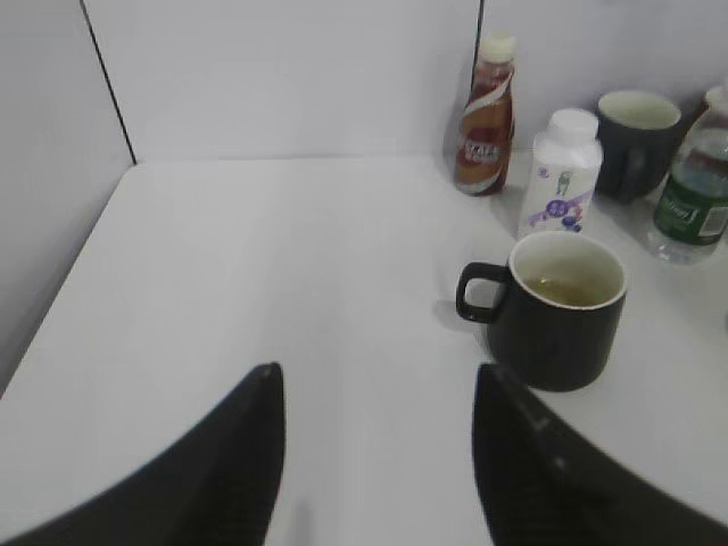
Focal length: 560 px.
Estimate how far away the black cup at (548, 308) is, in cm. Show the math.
True size: about 11.2 cm
Endpoints: (459, 283), (616, 328)
Apparent size = sqrt((616 - 459)^2 + (328 - 283)^2) = 163 px
Distance = focal length * true size / apparent size = 560 * 11.2 / 163 = 38.5 cm
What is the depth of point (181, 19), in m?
0.564
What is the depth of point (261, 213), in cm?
58.9
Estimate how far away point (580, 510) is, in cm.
6.8
